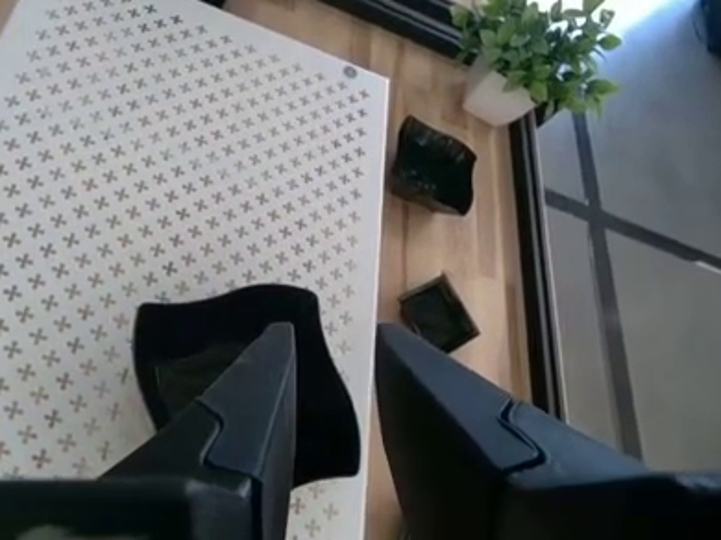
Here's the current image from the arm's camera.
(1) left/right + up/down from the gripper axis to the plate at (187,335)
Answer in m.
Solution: left: 0.055 meters and down: 0.066 meters
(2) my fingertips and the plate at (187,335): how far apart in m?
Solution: ~0.154 meters
